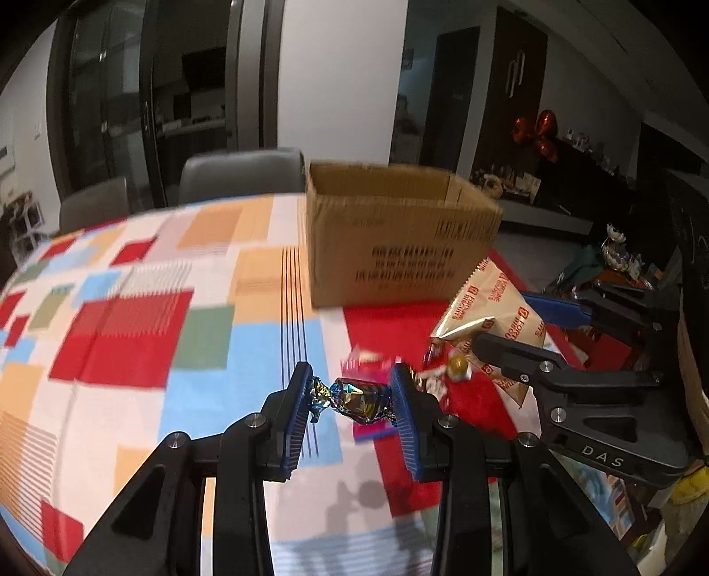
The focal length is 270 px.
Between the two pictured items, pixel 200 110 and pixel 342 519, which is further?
pixel 200 110

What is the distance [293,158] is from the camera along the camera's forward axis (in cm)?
66.1

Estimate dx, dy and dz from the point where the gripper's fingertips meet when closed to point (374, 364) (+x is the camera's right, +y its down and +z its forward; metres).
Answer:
(0.023, 0.028, 0.135)

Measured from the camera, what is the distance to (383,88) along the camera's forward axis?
3.482 feet

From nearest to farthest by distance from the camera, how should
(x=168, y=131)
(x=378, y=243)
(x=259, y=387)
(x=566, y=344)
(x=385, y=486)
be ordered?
(x=385, y=486)
(x=259, y=387)
(x=378, y=243)
(x=566, y=344)
(x=168, y=131)

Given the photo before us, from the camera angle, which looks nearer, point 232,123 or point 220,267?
point 220,267

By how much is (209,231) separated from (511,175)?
2754 mm

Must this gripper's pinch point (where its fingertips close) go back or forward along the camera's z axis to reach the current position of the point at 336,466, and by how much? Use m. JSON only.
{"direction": "forward", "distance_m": 0.079}

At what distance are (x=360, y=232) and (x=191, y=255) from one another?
13.14 inches

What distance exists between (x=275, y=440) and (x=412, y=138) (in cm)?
381.3

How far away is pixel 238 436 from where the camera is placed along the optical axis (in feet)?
0.216

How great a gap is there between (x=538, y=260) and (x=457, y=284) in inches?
90.95

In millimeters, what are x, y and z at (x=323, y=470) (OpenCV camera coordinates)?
(-25, 148, 206)

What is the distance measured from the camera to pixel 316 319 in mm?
341

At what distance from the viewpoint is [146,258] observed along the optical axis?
1.366 feet

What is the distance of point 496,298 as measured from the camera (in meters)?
0.141

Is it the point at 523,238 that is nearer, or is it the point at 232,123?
the point at 232,123

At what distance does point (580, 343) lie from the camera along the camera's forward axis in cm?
49.8

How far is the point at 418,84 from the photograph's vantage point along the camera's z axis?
2.819 metres

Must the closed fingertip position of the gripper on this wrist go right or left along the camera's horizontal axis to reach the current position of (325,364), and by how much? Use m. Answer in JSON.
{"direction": "left", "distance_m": 0.028}

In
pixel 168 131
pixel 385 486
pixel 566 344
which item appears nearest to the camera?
pixel 385 486

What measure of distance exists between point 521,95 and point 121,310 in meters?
3.037

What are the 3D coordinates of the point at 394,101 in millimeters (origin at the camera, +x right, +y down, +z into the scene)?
(223, -1031, 1118)

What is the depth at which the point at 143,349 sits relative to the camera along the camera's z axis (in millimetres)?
271

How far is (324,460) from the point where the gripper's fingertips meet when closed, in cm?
13.7

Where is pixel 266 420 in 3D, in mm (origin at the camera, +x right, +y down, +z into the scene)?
(-25, 36, 74)

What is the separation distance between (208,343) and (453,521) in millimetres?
321
